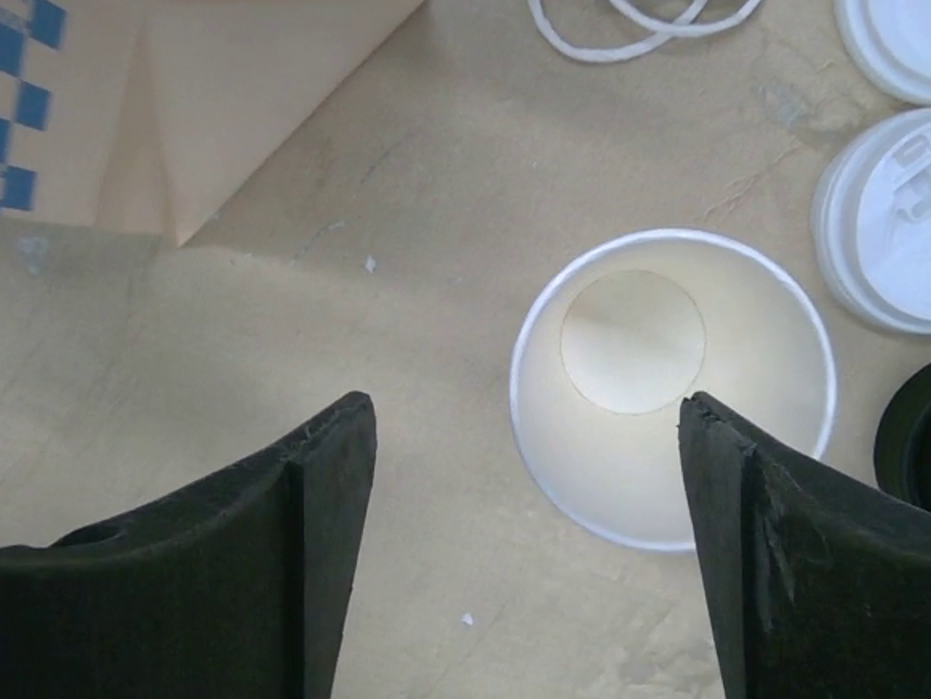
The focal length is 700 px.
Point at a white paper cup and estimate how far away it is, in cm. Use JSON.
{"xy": [669, 317], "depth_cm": 29.4}
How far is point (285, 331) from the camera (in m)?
0.303
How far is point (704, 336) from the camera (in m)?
0.293
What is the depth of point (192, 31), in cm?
24.8
